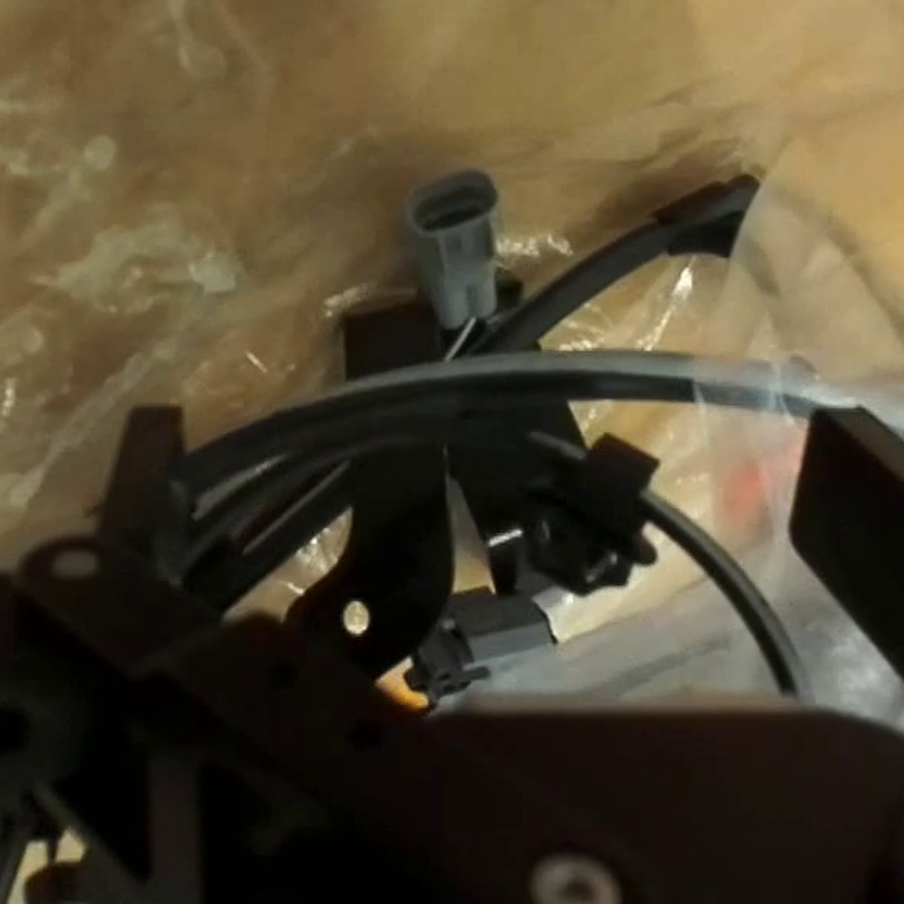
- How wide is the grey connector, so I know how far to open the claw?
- 1.6 centimeters
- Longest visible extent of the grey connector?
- 3.1 centimeters
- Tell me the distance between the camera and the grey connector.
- 22.4 centimeters
